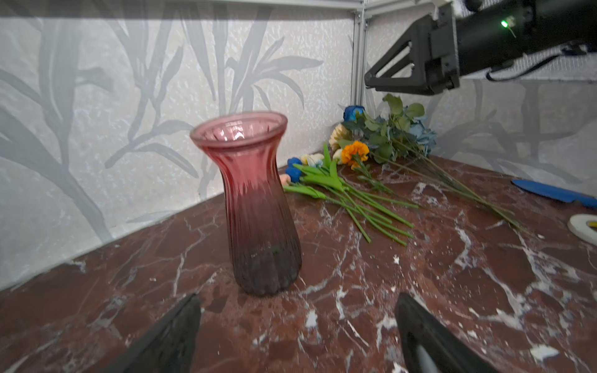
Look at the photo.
Distance (the surface at x=48, y=35, the surface at x=363, y=216)	589 mm
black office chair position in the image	Black office chair not visible
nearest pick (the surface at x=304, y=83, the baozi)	Not in view
vase (x, y)	x=258, y=206
nearer to lens (the surface at x=377, y=162 / the surface at x=155, y=27)	The surface at x=155, y=27
